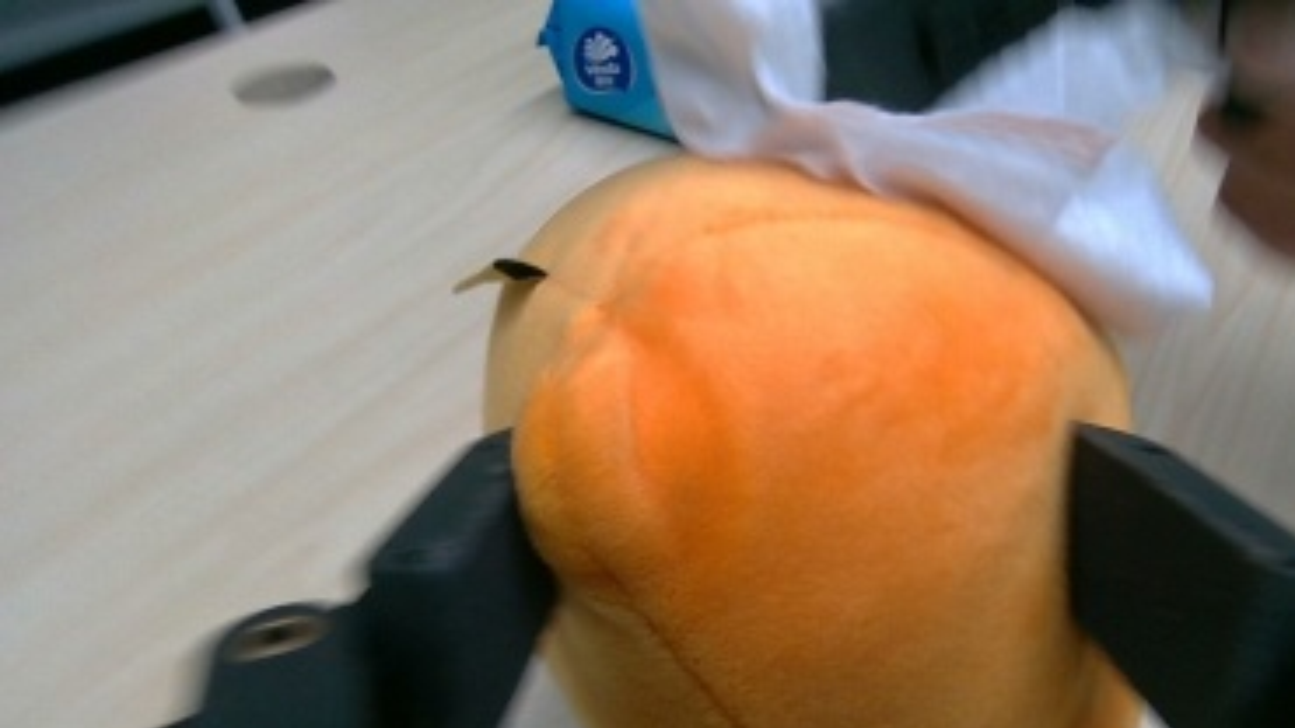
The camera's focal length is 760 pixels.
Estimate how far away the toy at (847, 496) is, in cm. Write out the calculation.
Real size ≈ 5.9 cm
Opposite edges: (519, 496), (1058, 496)
Size in pixels = 1058 - 519 = 539 px
Distance from the camera = focal length * real size / size in pixels = 760 * 5.9 / 539 = 8.3 cm
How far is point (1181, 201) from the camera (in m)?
0.31
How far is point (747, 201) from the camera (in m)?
0.10
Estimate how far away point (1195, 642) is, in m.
0.07
